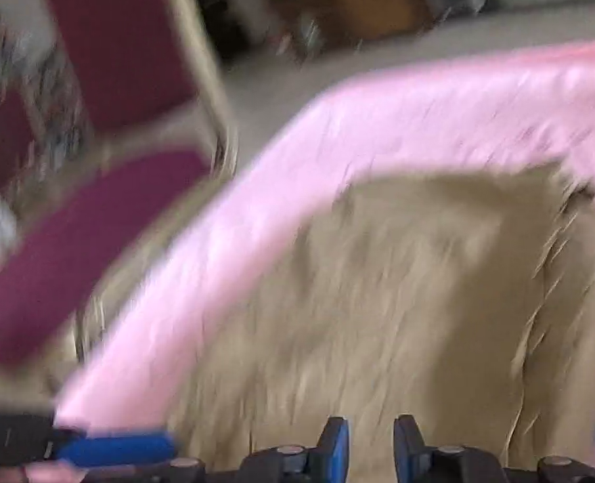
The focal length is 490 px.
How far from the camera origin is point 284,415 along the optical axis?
0.212 meters

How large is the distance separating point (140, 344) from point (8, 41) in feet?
19.790

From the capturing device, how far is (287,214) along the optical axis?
44.9 cm

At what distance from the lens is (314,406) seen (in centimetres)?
21.1

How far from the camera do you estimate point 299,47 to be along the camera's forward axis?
8.278 ft

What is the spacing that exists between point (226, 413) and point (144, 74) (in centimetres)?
59.4

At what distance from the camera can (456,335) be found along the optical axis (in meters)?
0.212

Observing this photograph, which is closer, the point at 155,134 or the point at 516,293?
the point at 516,293

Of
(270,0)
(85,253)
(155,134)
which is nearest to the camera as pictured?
(85,253)

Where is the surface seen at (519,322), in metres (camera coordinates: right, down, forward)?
(0.097, 0.034, 0.196)

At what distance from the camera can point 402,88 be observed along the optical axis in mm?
578

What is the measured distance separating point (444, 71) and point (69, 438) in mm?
559

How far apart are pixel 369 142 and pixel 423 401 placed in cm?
34.6

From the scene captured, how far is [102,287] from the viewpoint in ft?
1.578

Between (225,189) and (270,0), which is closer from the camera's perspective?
(225,189)

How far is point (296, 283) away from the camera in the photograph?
28.5 cm

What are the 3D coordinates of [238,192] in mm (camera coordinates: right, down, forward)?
(-66, -55, 541)

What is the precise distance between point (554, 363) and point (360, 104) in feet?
1.554

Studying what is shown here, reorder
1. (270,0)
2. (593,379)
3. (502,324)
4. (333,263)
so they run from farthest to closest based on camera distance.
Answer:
(270,0) > (333,263) > (502,324) > (593,379)

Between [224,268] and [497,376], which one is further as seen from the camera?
[224,268]

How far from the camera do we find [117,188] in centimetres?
65.8

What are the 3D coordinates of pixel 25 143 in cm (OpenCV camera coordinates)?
(-163.7, -63.2, 256.5)

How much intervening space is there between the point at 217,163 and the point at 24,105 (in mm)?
2459
